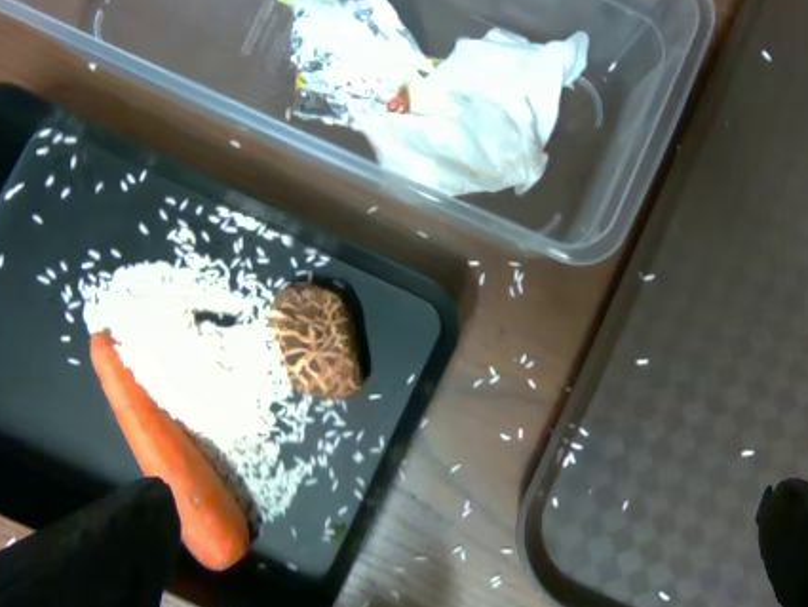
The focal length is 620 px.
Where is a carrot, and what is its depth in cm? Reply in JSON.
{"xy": [172, 461], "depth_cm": 31.0}
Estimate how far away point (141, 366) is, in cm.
33.2
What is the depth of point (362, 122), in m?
0.322
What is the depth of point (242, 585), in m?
0.321
